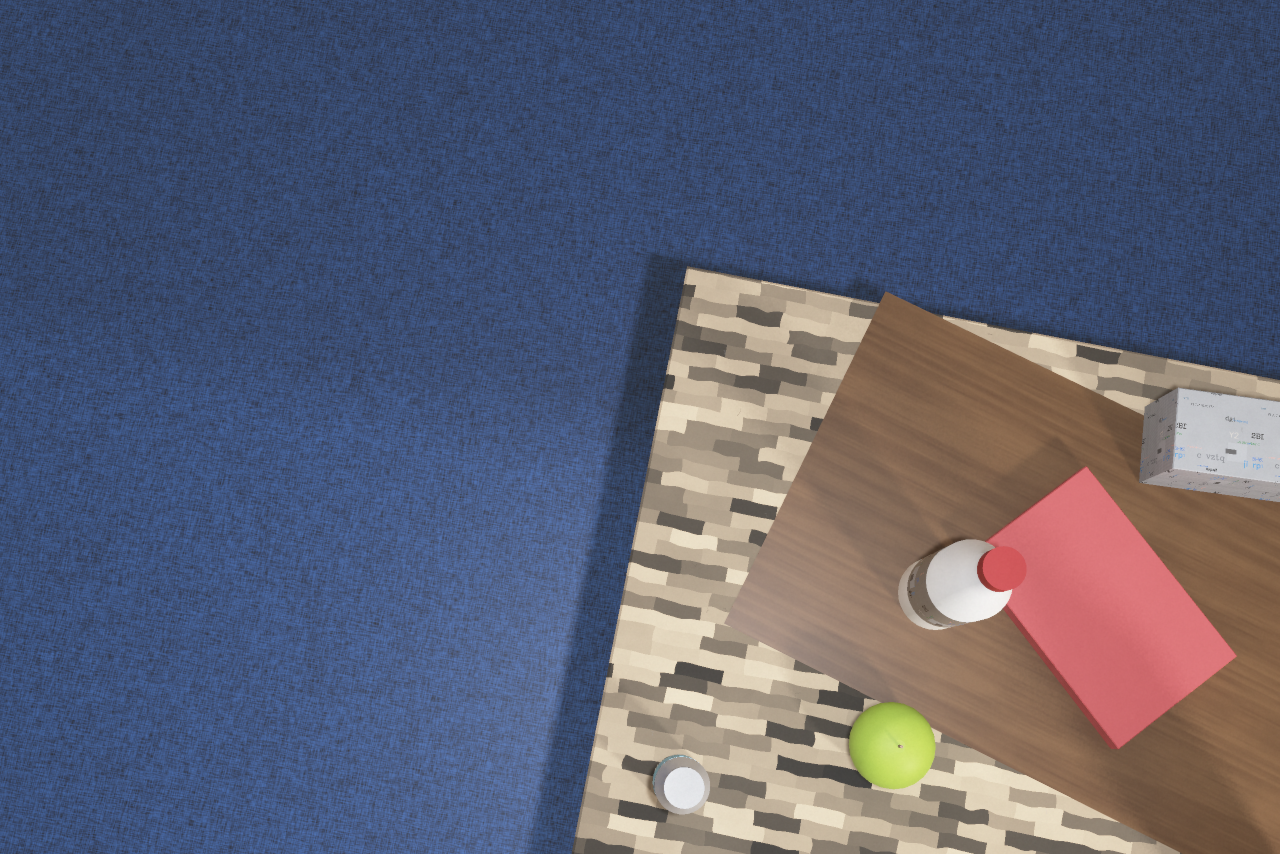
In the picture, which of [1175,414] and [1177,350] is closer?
[1175,414]

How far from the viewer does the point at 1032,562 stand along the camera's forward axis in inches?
48.31

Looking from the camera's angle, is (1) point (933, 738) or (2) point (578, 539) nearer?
(1) point (933, 738)

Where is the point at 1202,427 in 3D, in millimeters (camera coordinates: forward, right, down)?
(1191, 448, 0)

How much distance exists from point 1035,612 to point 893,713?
152 millimetres

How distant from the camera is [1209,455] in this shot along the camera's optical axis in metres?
1.187

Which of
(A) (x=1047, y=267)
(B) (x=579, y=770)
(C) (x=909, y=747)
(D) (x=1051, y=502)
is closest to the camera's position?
(C) (x=909, y=747)

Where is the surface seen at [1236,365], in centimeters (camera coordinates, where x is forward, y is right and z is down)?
(194.8, 77.7, -8.0)

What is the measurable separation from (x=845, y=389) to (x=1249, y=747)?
440 millimetres

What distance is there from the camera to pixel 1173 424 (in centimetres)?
119.6

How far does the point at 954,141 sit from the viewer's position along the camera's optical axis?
200.0 cm

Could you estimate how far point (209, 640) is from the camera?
1.864 meters

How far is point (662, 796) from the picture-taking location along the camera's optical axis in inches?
44.41

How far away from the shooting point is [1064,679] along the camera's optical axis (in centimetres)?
121.1

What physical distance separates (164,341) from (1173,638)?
1301 mm

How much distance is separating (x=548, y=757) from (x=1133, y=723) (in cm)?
83.5

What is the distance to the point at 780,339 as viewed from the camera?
1281 mm
